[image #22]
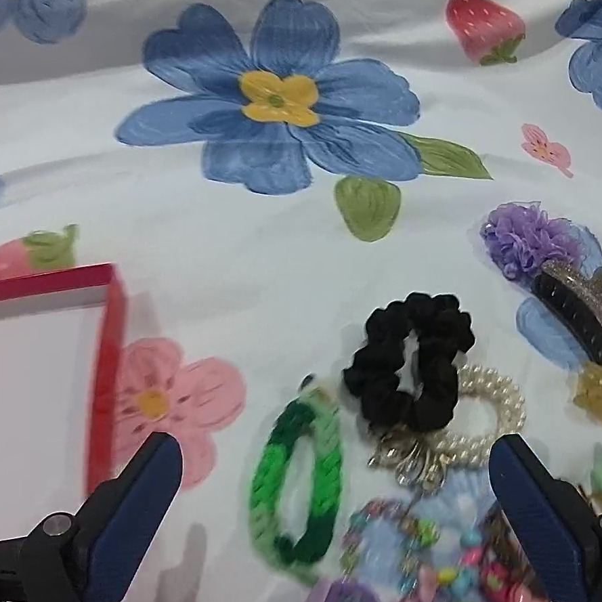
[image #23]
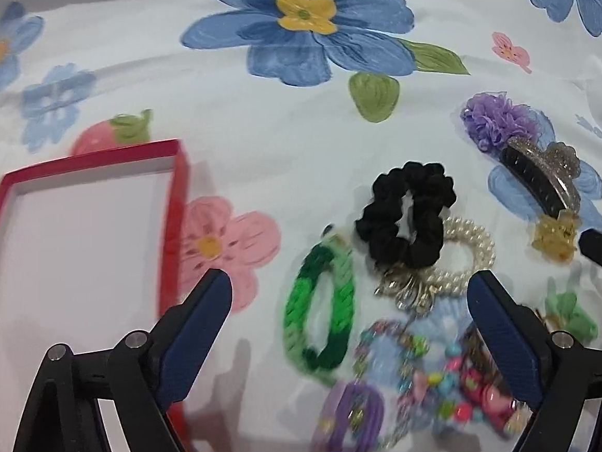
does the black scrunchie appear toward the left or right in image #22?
Right

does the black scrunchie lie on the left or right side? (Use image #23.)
Right

